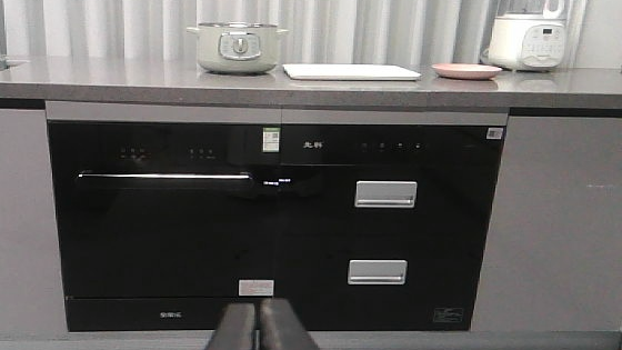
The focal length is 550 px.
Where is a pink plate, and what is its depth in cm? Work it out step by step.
Pixel: (467, 71)
Endpoints: (437, 72), (500, 72)
Size in pixels = 500 - 437 = 63 px
Physical size ≈ 17.6 cm
Distance = focal length × physical size / size in pixels = 550 × 17.6 / 63 = 153.7 cm
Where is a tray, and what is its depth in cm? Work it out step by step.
Pixel: (352, 71)
Endpoints: (283, 72), (420, 74)
Size in pixels = √((420 - 283)² + (74 - 72)²) = 137 px
Physical size ≈ 39.4 cm
Distance = focal length × physical size / size in pixels = 550 × 39.4 / 137 = 158.2 cm
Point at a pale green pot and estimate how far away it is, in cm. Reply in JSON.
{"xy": [236, 48], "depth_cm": 153.8}
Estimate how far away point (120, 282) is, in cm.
154.3
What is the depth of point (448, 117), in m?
1.421
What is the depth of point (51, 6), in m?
1.894
